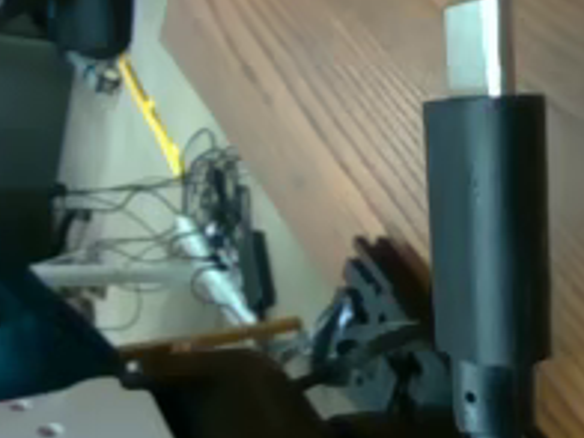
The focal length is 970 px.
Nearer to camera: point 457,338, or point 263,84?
point 457,338
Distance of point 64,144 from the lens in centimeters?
393.7
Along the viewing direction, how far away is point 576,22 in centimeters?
41.7
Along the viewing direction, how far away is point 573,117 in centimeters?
41.5
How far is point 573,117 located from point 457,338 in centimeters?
34.8
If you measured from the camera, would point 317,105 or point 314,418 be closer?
point 314,418
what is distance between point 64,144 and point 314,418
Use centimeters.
367.3
